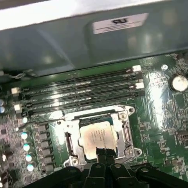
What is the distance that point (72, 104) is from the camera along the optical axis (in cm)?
20.3

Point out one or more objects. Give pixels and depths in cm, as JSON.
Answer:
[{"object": "cpu", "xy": [96, 135], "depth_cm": 19.4}, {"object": "metal-framed socket", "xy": [69, 142], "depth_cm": 19.8}, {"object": "green motherboard", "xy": [166, 117], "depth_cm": 20.1}]

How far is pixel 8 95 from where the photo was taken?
0.675 feet

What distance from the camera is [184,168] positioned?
20.1cm

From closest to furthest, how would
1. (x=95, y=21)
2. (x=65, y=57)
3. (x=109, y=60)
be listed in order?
(x=95, y=21), (x=65, y=57), (x=109, y=60)

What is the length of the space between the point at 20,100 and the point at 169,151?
20.2 centimetres

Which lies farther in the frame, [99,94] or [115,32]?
[99,94]

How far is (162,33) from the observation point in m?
0.121

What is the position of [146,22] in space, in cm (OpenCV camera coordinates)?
(3.3, -4.4, 9.5)

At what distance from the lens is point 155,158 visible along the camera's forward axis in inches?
7.93

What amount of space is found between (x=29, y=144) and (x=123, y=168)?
13.9 cm

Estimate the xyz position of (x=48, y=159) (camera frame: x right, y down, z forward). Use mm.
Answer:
(-59, 84, 198)

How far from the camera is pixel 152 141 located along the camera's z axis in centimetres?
20.1

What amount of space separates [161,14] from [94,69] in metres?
0.121

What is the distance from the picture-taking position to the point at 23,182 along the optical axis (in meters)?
0.205

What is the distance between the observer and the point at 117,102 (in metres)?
0.202

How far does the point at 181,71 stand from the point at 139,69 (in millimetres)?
63

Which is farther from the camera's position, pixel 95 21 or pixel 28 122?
pixel 28 122
